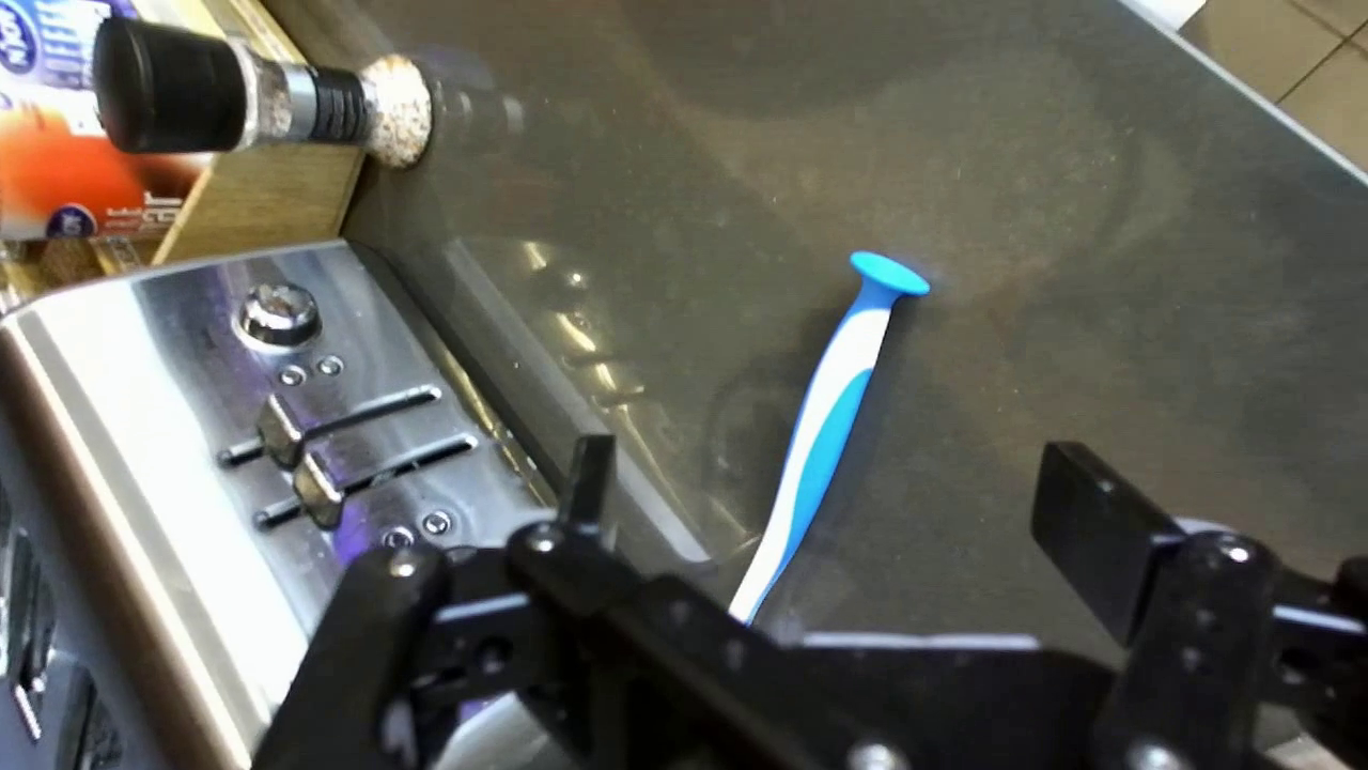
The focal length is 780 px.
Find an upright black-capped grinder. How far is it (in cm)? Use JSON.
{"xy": [262, 102], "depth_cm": 37.3}
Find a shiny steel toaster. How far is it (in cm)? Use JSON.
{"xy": [193, 428], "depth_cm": 34.0}
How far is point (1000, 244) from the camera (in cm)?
27.4
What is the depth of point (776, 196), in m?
0.322
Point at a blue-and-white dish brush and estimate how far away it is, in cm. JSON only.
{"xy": [818, 455], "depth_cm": 32.1}
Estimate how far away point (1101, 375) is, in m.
0.263
